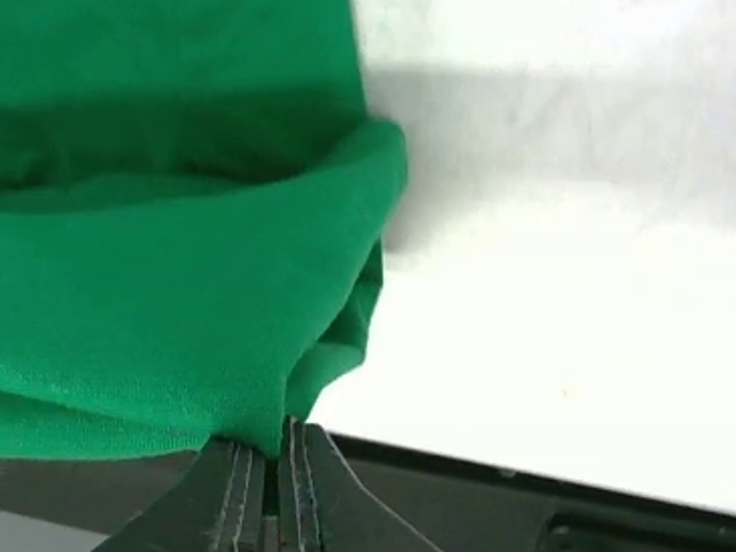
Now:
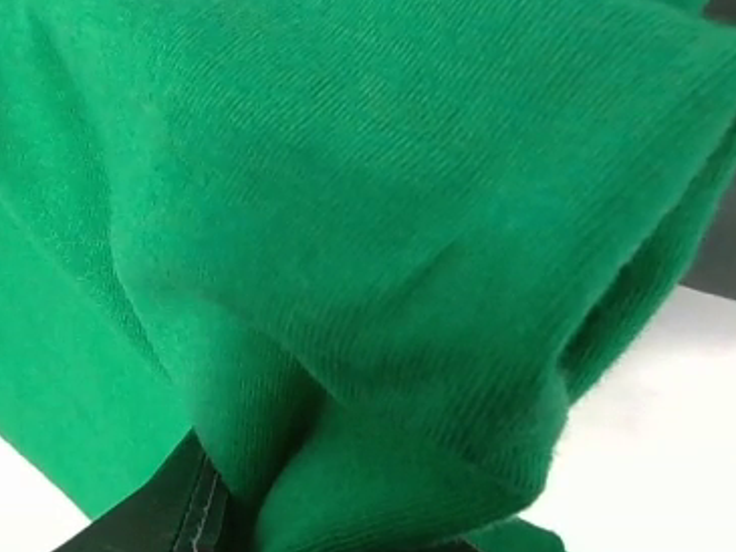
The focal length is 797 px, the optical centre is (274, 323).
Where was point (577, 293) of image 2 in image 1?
moved
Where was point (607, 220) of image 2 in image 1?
moved
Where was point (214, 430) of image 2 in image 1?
moved
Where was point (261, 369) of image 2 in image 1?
moved
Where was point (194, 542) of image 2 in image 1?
on the gripper
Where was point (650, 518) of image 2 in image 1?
out of view
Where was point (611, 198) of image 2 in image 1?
moved
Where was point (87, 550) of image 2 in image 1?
on the gripper
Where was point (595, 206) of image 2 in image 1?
moved
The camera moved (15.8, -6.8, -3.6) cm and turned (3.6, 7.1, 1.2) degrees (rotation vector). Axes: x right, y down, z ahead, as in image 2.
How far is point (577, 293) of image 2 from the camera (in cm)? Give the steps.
Same point in image 1: it moved, so can't triangulate
Estimated depth ≈ 7.6 cm
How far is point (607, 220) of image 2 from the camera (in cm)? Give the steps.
Same point in image 1: it moved, so can't triangulate
Estimated depth ≈ 7.4 cm
